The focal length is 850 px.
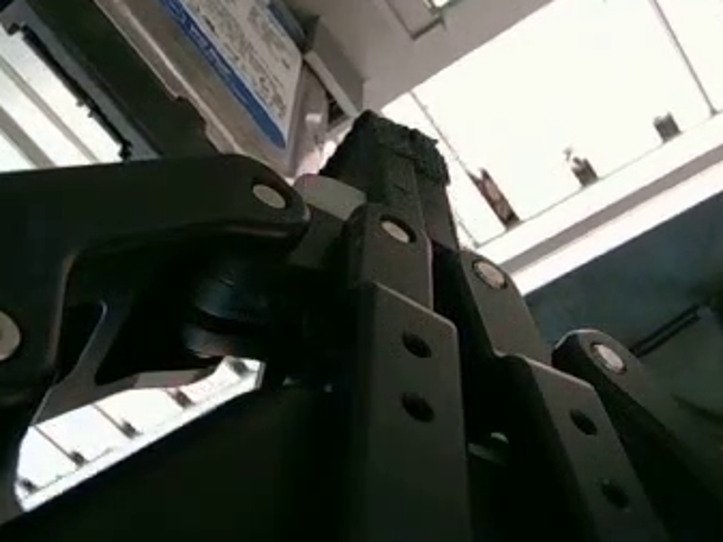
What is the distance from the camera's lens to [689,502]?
0.107 meters

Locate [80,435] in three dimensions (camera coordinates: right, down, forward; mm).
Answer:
(-157, 92, 476)

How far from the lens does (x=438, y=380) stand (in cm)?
9.5

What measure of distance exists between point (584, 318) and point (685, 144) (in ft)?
3.601

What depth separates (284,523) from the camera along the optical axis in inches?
3.05

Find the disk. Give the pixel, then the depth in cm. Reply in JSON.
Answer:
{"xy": [219, 28], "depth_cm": 24.6}

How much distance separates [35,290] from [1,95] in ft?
1.044

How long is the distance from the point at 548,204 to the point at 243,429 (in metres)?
0.326

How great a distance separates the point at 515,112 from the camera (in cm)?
36.8

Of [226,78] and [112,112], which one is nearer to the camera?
[112,112]

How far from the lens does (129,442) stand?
0.478 metres

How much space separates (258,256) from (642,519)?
0.178 ft

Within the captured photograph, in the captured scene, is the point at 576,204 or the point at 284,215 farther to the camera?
the point at 576,204

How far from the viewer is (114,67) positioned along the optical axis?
0.196 metres

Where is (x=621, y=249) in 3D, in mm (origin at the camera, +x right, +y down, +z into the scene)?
(413, -36, 1371)

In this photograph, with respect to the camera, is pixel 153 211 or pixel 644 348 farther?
pixel 644 348

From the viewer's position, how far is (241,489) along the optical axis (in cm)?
7.9

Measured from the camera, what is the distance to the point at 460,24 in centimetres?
33.7
